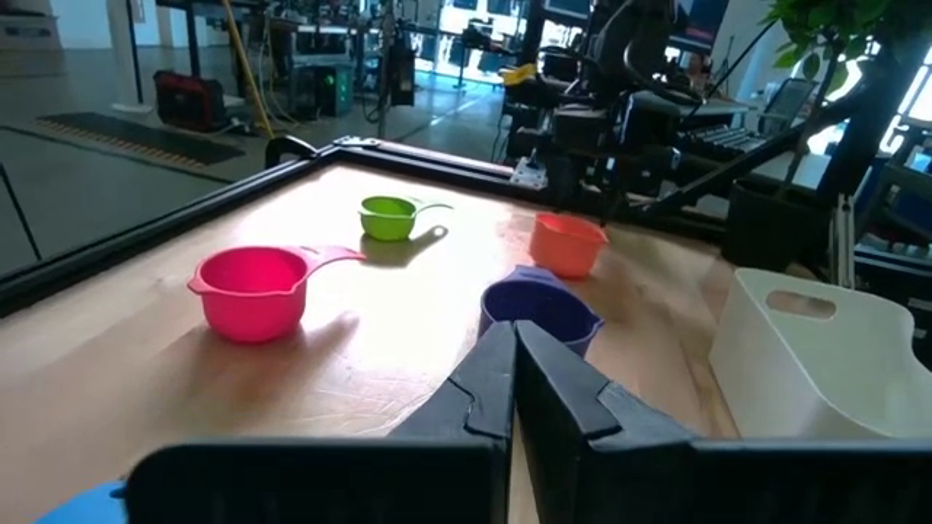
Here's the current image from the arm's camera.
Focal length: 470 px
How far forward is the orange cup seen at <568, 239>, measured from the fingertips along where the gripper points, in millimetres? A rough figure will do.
400 mm
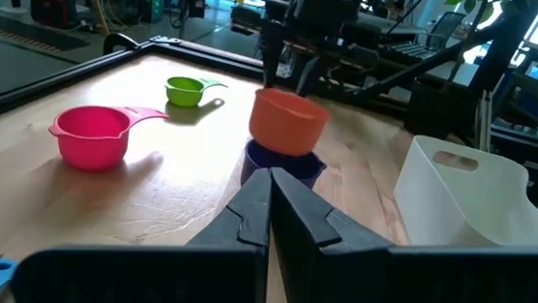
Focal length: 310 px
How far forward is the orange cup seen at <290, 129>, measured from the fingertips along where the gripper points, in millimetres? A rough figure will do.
197 mm
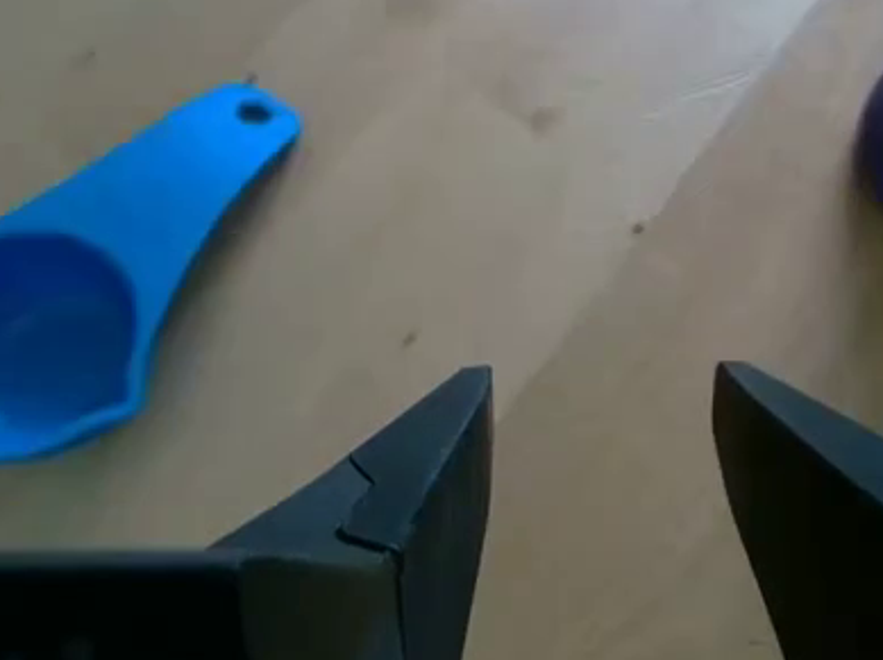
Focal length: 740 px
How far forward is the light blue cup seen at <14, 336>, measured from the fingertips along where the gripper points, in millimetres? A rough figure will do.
90 mm
